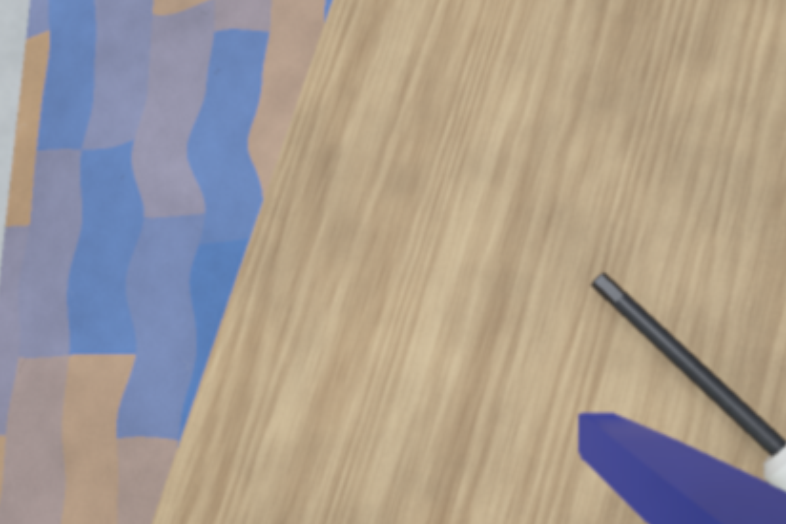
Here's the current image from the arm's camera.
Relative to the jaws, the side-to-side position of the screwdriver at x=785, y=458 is 14.8 centimetres to the right.
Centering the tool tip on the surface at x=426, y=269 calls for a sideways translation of 5.4 centimetres to the right.
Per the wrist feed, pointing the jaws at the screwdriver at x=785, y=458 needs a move down.
